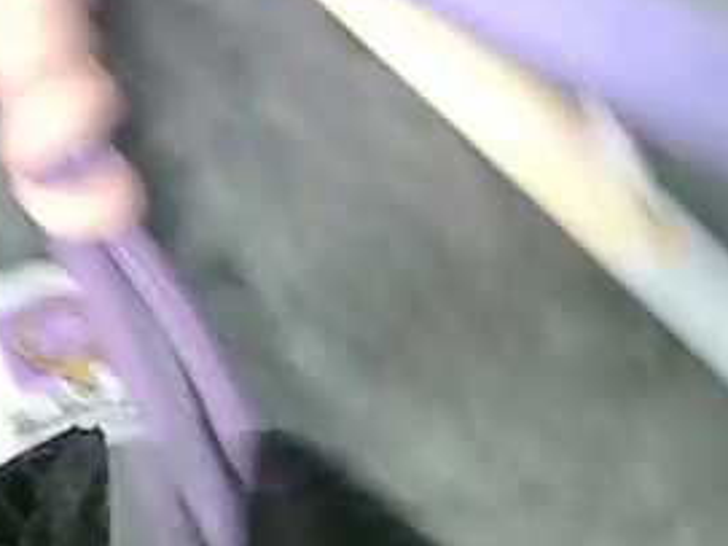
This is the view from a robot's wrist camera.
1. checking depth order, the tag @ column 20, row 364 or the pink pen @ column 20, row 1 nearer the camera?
pink pen
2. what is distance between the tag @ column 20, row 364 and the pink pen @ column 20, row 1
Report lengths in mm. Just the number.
55
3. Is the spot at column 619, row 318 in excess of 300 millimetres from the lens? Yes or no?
No
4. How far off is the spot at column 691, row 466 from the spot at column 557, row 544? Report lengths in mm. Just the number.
23
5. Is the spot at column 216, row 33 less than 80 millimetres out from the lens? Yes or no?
No
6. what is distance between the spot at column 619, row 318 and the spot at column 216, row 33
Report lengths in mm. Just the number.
71
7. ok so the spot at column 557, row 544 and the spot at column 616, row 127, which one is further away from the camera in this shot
spot at column 557, row 544
